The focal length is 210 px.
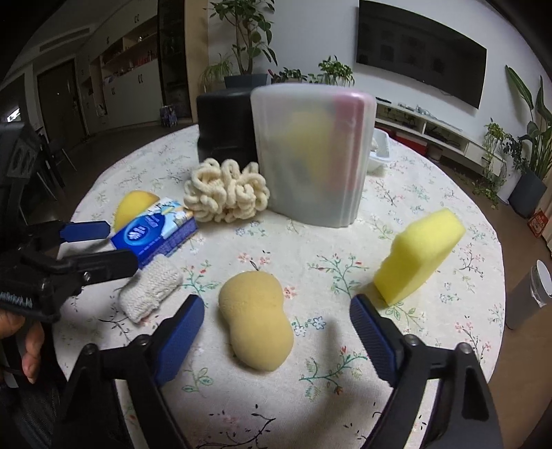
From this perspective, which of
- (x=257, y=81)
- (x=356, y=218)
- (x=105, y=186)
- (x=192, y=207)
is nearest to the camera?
(x=192, y=207)

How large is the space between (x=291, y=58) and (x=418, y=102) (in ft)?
4.281

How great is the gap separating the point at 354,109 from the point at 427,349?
151 mm

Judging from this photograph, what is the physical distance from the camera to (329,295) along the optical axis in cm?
14.8

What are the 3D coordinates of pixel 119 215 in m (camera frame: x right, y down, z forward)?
(-0.158, -0.024, 0.170)

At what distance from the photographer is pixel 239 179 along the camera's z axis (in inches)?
6.69

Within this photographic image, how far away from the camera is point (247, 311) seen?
107 millimetres

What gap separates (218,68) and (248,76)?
0.500 meters

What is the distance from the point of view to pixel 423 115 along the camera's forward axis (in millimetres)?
1283

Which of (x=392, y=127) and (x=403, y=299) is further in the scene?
(x=392, y=127)

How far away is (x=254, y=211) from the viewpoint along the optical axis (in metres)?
0.187

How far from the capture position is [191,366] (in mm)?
108

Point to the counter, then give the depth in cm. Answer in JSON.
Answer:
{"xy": [345, 242], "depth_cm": 18.5}

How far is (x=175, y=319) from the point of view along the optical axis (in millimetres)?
86

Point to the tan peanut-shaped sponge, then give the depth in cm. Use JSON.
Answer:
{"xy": [257, 319], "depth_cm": 10.3}

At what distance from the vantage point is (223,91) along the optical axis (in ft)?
0.590

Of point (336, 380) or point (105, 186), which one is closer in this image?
point (336, 380)

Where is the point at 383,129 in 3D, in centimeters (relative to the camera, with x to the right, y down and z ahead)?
(100.4, -103.1, 160.3)

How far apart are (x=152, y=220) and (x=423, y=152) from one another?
2218 millimetres
